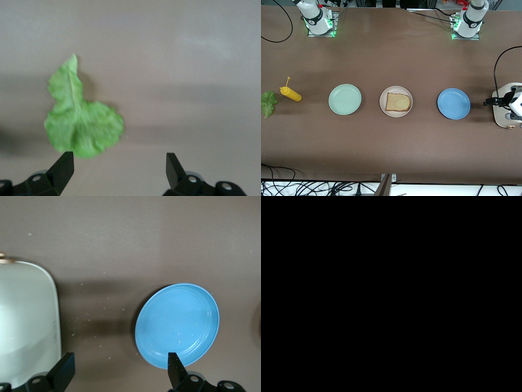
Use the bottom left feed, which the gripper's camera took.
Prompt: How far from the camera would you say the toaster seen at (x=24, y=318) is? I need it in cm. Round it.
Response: 17 centimetres

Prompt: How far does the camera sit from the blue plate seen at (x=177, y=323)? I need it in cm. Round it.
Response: 36 centimetres

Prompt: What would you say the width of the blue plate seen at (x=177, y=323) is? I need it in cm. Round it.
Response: 20 centimetres

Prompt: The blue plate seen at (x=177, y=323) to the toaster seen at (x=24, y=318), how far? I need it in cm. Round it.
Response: 30 centimetres

